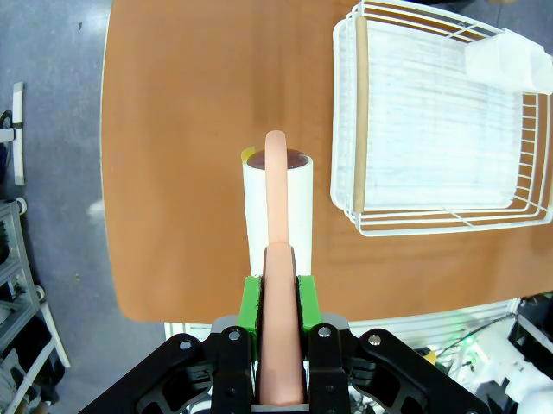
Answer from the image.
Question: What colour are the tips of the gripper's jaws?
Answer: Bright green

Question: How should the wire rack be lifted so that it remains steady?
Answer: Hold both sides and keep it level

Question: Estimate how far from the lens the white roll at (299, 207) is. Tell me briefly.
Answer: Looks like 16.8cm.

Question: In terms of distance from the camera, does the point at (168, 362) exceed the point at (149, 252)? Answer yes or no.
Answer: No

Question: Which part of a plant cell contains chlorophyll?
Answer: The chloroplast

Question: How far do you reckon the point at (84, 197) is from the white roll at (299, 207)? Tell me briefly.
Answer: Just about 141.9cm.

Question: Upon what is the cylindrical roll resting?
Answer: The roll is resting on the table.

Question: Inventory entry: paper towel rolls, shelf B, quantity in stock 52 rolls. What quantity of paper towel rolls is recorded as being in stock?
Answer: 52 rolls

